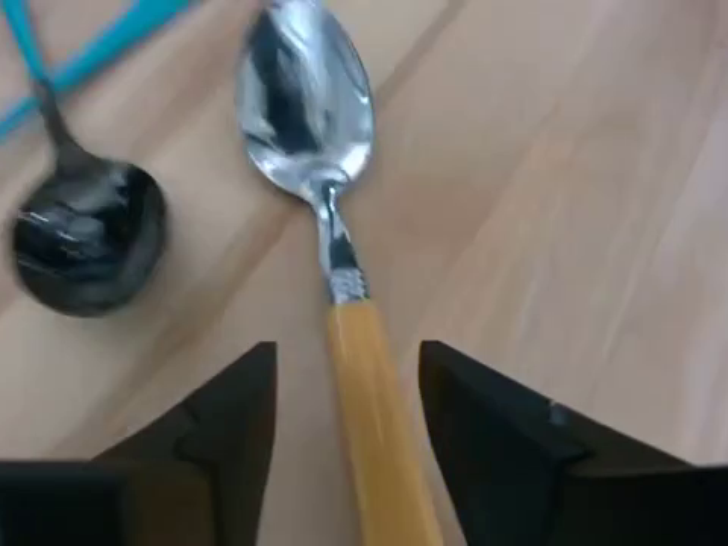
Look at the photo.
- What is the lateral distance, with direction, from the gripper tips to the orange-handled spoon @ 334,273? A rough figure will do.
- Left: 1 mm
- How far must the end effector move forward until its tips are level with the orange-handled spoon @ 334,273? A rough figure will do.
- 29 mm
